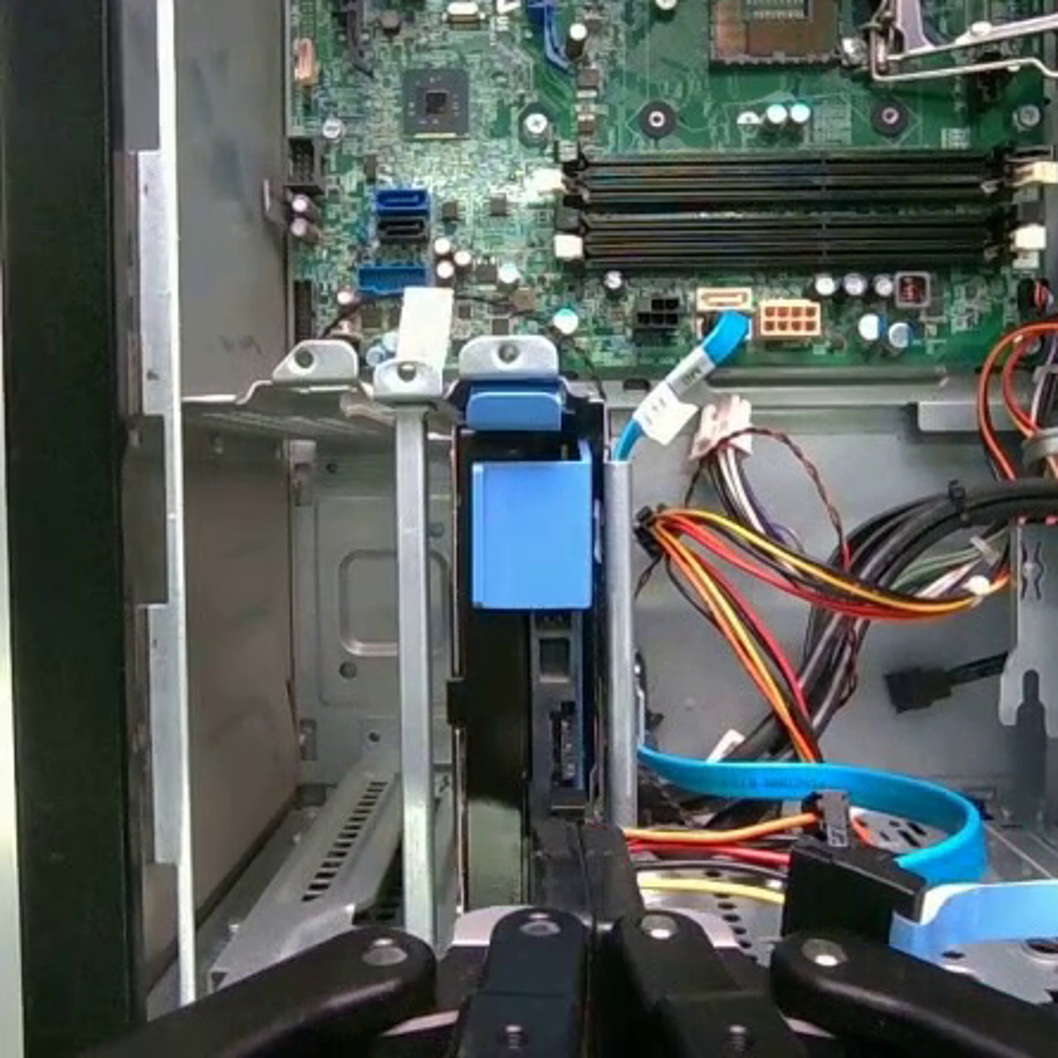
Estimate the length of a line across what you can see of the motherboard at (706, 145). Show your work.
Physical size ≈ 24.0 cm
Opposite edges: (291, 145), (1037, 145)
Apparent size = 1037 − 291 = 746 px
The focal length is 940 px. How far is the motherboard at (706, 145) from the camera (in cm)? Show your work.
Depth = focal length × physical size ÷ apparent size = 940 × 24.0 ÷ 746 = 30.2 cm
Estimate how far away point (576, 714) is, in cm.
17.3
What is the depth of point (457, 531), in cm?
17.1
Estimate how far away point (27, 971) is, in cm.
15.5
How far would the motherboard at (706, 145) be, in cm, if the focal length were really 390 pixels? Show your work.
Depth = focal length × physical size ÷ apparent size = 390 × 24.0 ÷ 746 = 12.5 cm
